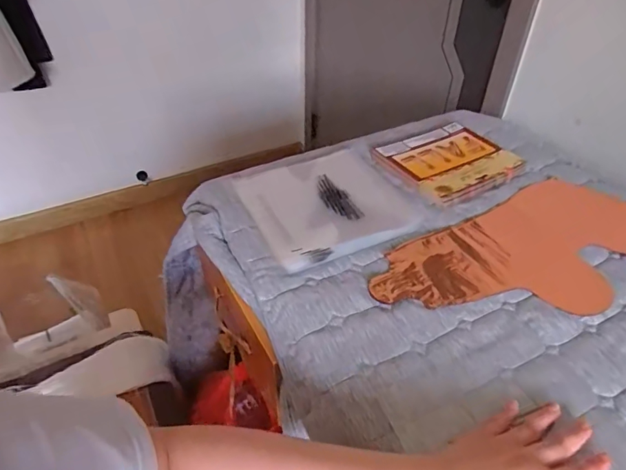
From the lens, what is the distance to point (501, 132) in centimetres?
81.8

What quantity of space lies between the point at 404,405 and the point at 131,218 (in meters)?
1.354

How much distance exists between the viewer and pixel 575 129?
3.313 ft

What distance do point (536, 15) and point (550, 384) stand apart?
82.1 centimetres

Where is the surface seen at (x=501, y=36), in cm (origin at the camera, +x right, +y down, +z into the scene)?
(42.4, -44.6, 99.7)

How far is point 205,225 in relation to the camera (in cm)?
61.8

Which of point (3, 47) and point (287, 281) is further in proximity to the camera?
point (3, 47)

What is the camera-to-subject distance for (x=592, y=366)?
18.05 inches

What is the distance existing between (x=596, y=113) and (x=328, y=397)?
0.920m

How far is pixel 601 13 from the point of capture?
901mm

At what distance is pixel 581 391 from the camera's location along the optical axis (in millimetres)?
437

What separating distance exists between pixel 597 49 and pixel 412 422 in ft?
3.010

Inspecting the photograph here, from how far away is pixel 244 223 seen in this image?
61.1 centimetres

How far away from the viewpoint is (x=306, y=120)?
1.984m

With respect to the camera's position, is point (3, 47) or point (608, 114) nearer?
point (608, 114)

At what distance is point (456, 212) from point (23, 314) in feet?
3.605

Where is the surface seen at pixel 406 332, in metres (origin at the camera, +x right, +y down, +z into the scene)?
(0.103, 0.107, 0.487)

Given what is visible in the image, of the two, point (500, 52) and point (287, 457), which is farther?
point (500, 52)

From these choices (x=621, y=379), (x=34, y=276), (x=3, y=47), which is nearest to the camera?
(x=621, y=379)

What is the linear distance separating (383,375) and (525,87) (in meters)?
0.856

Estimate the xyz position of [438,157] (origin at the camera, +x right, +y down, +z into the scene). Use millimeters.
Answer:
(208, -128, 736)

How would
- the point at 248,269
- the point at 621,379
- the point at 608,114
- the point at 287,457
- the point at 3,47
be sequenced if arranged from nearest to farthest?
the point at 287,457
the point at 621,379
the point at 248,269
the point at 608,114
the point at 3,47

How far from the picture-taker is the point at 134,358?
0.802 meters
